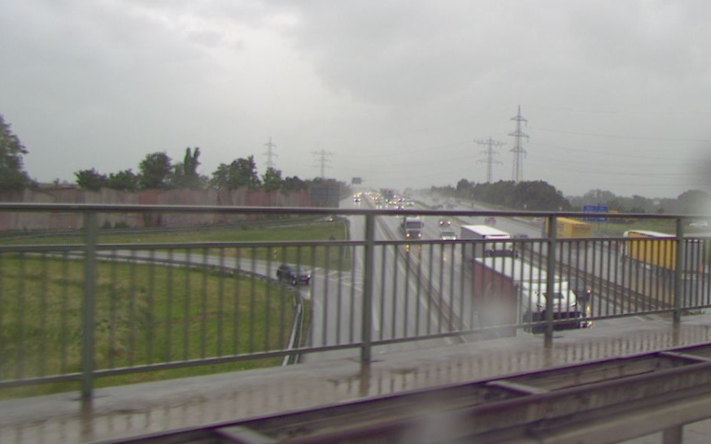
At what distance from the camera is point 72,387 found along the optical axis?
33.0 meters

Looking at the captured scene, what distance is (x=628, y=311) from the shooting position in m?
9.11

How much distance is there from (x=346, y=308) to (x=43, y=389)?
2701 centimetres

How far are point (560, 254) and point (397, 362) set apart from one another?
29.2 m

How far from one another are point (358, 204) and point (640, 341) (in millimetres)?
3418

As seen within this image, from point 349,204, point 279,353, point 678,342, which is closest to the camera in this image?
point 349,204

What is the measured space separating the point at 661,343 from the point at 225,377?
29099 mm

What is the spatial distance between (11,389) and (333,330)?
1031 inches

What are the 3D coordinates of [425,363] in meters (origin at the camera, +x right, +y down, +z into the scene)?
(3.43, 6.44, 38.36)

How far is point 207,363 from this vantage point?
38.5 meters

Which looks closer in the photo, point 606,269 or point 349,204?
point 349,204

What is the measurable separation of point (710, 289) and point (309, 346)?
33416 millimetres

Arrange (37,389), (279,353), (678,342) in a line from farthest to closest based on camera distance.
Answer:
(279,353), (37,389), (678,342)

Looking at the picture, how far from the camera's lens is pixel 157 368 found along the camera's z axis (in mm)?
37229

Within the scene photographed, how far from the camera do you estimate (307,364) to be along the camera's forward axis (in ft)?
125

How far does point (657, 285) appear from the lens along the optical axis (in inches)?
375

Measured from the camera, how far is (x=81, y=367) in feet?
119

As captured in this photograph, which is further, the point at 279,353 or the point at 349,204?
the point at 279,353

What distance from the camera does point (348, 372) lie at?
36444mm

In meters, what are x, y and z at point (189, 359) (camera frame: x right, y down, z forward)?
(-7.68, 6.24, 39.95)

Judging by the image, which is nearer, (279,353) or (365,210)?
(365,210)

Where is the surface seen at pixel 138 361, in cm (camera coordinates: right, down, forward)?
(-982, 622, 3939)

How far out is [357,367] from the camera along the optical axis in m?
37.0
